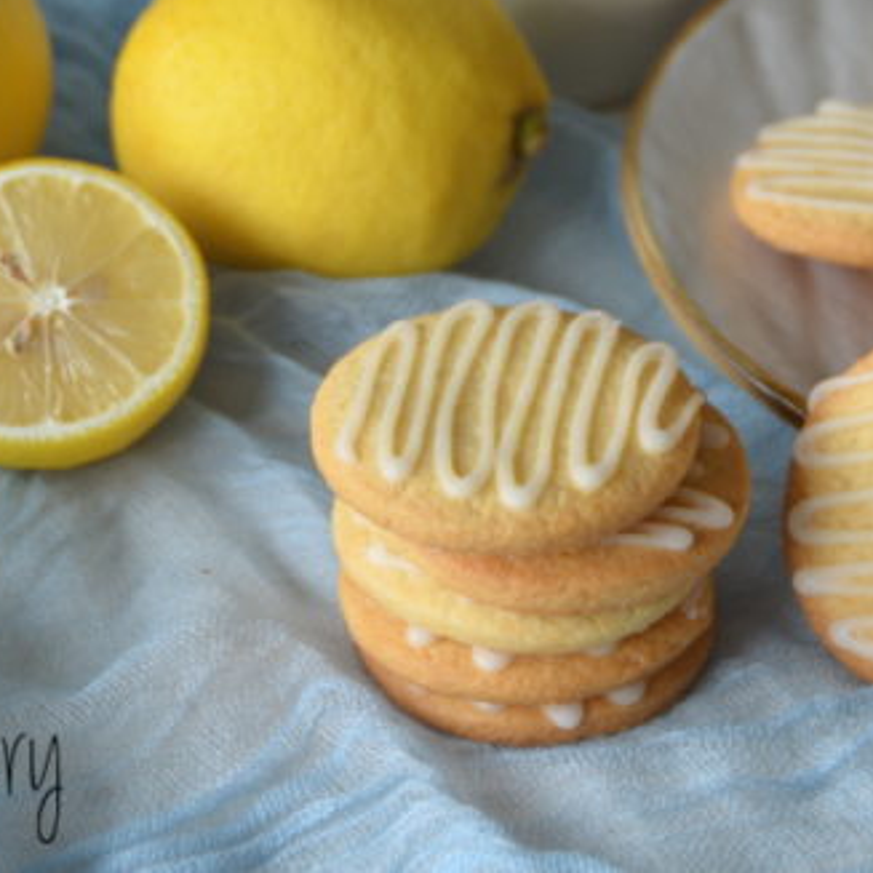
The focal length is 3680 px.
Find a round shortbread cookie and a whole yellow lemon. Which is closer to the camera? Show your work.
Round shortbread cookie: pixel (505, 428), depth ~ 59.7 cm
Whole yellow lemon: pixel (329, 102), depth ~ 68.3 cm
Comparison: 59.7 < 68.3
Closer to the camera: round shortbread cookie
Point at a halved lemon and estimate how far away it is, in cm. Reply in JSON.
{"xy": [41, 313], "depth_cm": 66.2}
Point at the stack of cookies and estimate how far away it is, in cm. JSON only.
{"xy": [527, 516], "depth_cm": 58.4}
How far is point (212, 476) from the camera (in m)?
0.67
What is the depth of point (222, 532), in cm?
65.1
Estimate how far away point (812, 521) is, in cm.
62.6
